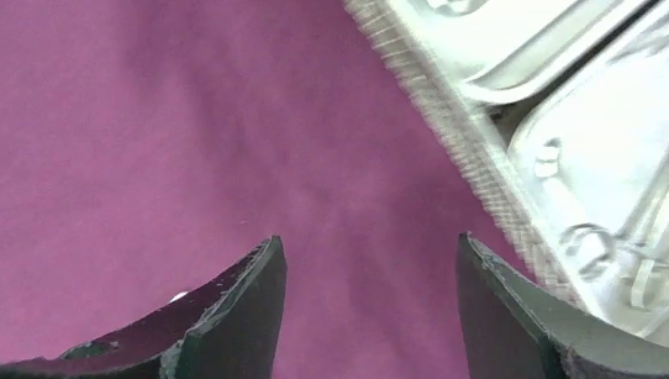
* **true distance the point at x=512, y=59 to the point at x=290, y=315:** 15.2 cm.
* **the point at x=442, y=261 camera range:** 25.3 cm.
* **the point at x=290, y=315/the point at x=489, y=161 farther from lens:** The point at x=290, y=315.
* **direct distance the point at x=304, y=346–the point at x=442, y=261:** 7.6 cm.
* **distance from camera to the point at x=420, y=282:** 25.2 cm.
* **distant one of the point at x=304, y=346, the point at x=532, y=299:** The point at x=304, y=346.
